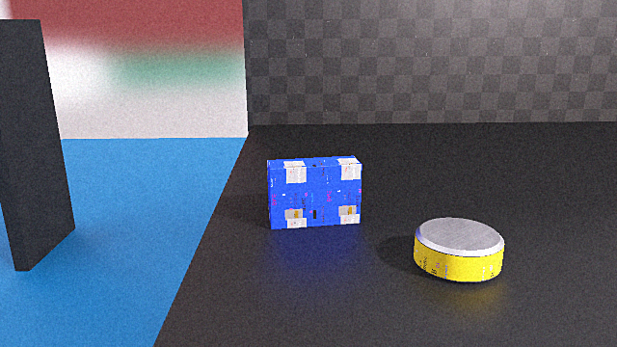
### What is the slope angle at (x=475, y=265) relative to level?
90 degrees

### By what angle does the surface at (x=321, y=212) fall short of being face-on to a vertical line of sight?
90 degrees

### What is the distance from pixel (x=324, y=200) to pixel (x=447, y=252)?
17.1 cm

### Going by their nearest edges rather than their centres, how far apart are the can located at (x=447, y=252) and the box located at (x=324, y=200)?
9.2 cm

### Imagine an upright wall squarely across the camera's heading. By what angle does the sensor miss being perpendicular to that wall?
72 degrees

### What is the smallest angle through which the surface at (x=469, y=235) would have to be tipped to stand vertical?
90 degrees

